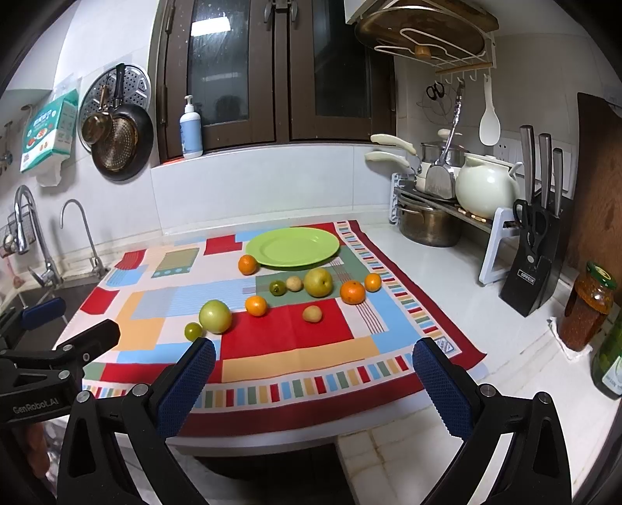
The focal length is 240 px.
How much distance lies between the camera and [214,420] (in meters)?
0.207

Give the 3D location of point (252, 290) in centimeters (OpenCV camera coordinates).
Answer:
(-11.6, 4.4, 43.3)

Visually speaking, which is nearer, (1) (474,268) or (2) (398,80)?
(1) (474,268)

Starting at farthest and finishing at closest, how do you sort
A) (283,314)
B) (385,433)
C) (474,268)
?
(474,268) → (283,314) → (385,433)

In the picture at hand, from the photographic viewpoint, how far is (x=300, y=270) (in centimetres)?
49.6

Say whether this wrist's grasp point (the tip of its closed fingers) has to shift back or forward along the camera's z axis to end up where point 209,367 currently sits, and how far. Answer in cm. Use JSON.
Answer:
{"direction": "back", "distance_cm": 2.9}

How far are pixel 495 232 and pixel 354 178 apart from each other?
44.2 cm

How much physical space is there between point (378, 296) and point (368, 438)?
0.251 metres

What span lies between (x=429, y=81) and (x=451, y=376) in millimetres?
798

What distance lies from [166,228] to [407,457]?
758 mm

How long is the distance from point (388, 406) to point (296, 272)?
0.322 m

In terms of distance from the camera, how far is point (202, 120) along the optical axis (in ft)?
1.822

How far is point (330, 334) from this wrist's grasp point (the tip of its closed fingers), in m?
0.213

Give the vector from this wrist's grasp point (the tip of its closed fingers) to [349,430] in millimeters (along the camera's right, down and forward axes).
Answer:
(34, 131, 73)

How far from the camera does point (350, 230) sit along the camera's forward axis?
0.675m

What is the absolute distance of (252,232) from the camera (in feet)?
2.158

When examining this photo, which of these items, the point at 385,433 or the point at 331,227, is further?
the point at 331,227

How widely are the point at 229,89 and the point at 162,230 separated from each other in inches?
18.45

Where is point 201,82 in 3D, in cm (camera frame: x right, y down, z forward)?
(-33.7, -54.8, 49.4)

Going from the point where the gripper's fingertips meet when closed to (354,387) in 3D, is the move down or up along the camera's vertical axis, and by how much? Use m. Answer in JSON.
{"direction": "down", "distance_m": 0.103}

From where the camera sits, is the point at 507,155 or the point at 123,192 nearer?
the point at 507,155

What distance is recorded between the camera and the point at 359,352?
0.300 m

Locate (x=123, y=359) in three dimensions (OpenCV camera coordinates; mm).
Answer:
(-295, 142, 263)

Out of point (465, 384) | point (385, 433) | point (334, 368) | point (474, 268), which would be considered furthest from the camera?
point (474, 268)

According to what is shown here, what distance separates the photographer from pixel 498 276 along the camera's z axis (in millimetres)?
408

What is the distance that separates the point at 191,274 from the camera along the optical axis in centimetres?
49.1

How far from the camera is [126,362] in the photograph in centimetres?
25.8
